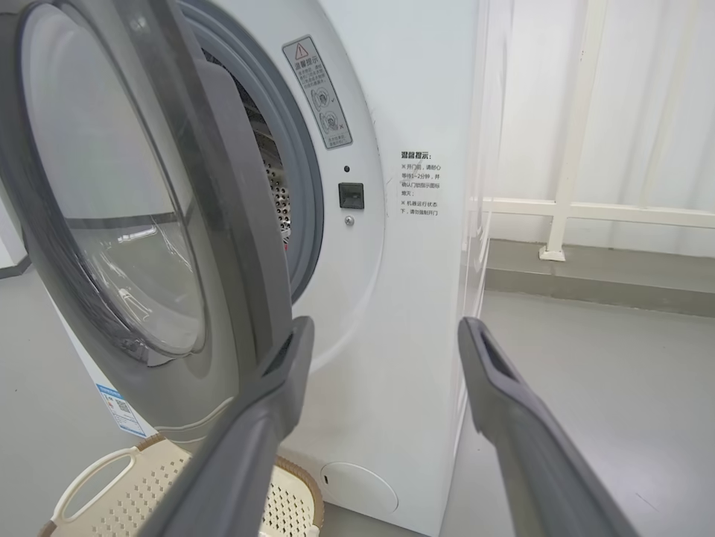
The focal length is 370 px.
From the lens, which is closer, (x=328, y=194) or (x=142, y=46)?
(x=142, y=46)

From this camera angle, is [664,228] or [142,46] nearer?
[142,46]

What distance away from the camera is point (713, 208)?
2.912ft

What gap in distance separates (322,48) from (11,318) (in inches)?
54.92

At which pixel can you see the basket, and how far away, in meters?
[136, 493], 0.479 meters

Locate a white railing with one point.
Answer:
(642, 215)

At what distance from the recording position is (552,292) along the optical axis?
97.4 centimetres

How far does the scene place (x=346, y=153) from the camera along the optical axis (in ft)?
0.96

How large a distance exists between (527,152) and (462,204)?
87.3 cm

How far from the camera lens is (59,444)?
66.7 centimetres

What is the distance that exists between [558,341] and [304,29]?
821 mm

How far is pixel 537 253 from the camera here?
1.07m

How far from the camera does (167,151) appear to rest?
6.32 inches

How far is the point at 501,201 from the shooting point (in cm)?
101.5

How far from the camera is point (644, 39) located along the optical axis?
2.635 ft

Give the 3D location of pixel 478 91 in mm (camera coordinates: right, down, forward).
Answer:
(78, -115, 232)

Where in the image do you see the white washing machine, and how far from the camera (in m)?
(412, 297), 0.307 m

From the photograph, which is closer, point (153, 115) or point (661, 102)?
point (153, 115)

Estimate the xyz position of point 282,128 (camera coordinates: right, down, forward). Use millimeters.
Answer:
(-62, -115, 303)

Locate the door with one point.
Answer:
[122, 224]

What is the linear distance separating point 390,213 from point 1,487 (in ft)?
2.62
